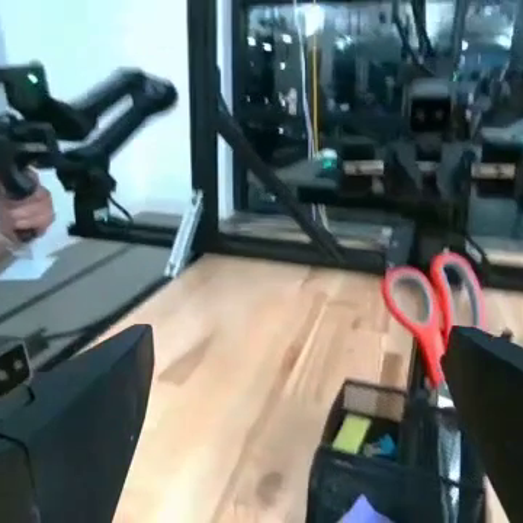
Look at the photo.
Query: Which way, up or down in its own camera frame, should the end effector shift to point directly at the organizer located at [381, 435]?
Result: down
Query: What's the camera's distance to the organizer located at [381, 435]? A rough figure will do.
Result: 0.39 m
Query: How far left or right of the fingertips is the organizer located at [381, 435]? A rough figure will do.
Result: 0.09 m to the right
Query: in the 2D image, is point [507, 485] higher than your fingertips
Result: no
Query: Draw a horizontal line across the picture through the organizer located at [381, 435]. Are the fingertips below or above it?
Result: above
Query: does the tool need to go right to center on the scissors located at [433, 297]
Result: yes
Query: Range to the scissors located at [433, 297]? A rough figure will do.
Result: 0.36 m
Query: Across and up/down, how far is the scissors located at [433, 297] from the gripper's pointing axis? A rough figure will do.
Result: 0.12 m to the right, 0.09 m down
